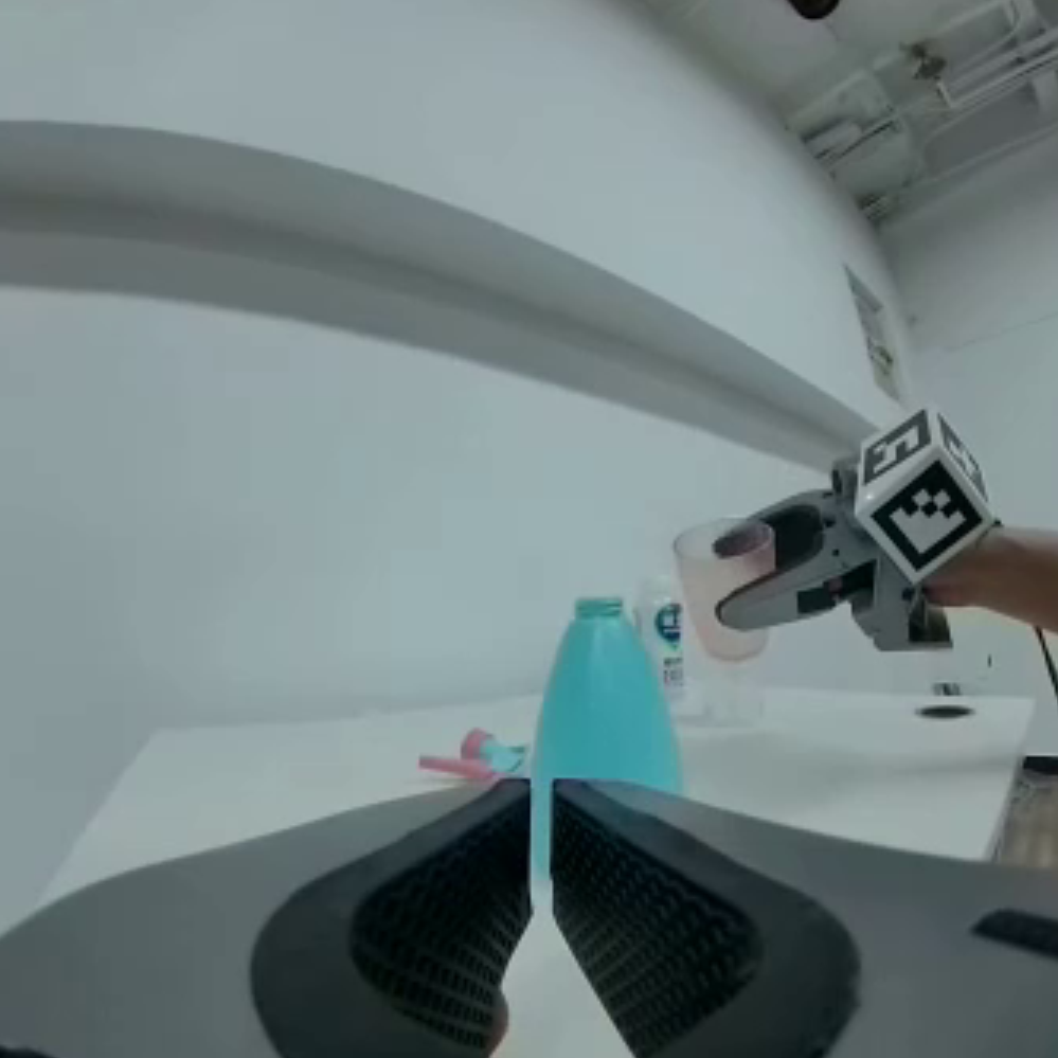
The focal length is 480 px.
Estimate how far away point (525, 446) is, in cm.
84.6
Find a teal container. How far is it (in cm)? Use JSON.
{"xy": [602, 729], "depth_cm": 21.5}
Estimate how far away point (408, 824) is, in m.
0.082
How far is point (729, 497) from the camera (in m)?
1.153
